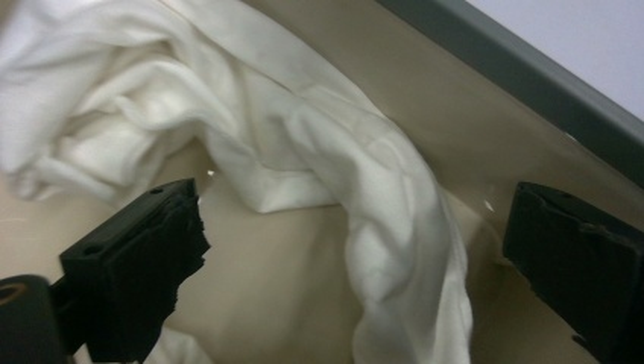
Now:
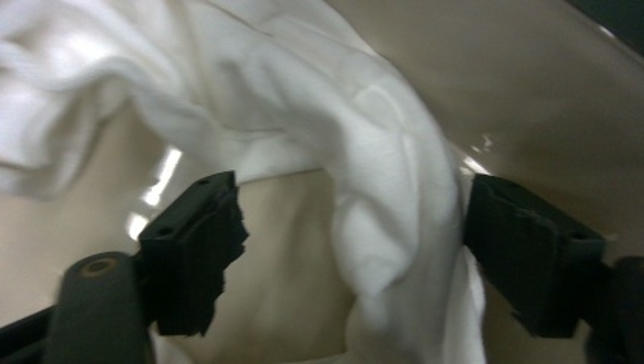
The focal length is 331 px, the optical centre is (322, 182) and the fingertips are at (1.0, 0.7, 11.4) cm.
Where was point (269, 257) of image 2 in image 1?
[290, 275]
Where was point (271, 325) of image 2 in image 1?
[285, 331]
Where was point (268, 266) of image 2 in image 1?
[287, 282]
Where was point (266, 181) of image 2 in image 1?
[293, 211]
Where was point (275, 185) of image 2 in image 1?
[300, 216]
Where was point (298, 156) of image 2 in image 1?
[320, 193]
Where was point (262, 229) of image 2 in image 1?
[285, 251]
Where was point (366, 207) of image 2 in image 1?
[373, 229]
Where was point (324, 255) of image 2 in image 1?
[337, 273]
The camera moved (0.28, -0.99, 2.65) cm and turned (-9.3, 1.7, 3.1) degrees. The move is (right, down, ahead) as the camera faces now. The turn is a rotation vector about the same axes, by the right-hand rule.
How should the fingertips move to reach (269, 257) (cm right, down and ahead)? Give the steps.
Same point in image 1: (290, 275)
Lens distortion: small
With the camera's turn undone = (290, 275) rotated by (9.3, -1.7, -3.1) degrees = (285, 221)
Parallax in y = 221 - 257 = -36 px
Pixels from centre = 221 - 182 = 39 px
Depth = (focal length * move down - pixels from centre * move ahead) / parallax = (331 * (-0.99) - 39 * 2.65) / (-36) = (-327.69 - 103.35) / (-36) = -431.04 / (-36) = 12.0 cm
Right of the camera = (x - centre x) * depth / focal length = (269 - 322) * 12.0 / 331 = -1.9 cm
Down from the camera = (y - centre y) * depth / focal length = (257 - 182) * 12.0 / 331 = 2.7 cm
From the fingertips = (right, down, depth) - fingertips = (-1.9, 2.7, 12.0) - (1.0, 0.7, 11.4) = (-2.9, 2.0, 0.6) cm
Between the fingers? no
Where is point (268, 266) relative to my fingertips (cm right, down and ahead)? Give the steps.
Same point in image 1: (287, 282)
Lens distortion: small
With the camera's turn undone = (287, 282) rotated by (9.3, -1.7, -3.1) degrees = (282, 228)
Parallax in y = 228 - 266 = -38 px
Pixels from centre = 228 - 182 = 46 px
Depth = (focal length * move down - pixels from centre * move ahead) / parallax = (331 * (-0.99) - 46 * 2.65) / (-38) = (-327.69 - 121.9) / (-38) = -449.59 / (-38) = 11.8 cm
Right of the camera = (x - centre x) * depth / focal length = (268 - 322) * 11.8 / 331 = -1.9 cm
Down from the camera = (y - centre y) * depth / focal length = (266 - 182) * 11.8 / 331 = 3.0 cm
From the fingertips = (right, down, depth) - fingertips = (-1.9, 3.0, 11.8) - (1.0, 0.7, 11.4) = (-2.9, 2.3, 0.4) cm
Between the fingers? no
